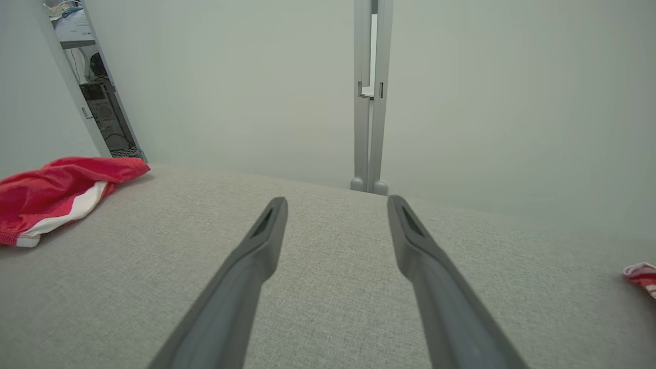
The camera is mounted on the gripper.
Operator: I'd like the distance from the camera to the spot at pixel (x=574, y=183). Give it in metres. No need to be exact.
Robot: approximately 0.53 metres
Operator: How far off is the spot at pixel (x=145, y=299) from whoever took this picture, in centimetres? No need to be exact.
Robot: approximately 25 centimetres
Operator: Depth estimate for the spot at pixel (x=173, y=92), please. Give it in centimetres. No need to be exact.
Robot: approximately 85 centimetres
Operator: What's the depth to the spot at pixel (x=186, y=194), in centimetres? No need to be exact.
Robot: approximately 43 centimetres
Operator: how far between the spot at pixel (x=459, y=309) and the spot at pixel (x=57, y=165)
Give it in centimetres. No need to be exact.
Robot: approximately 58 centimetres
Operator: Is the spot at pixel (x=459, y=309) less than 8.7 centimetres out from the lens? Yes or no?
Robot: yes
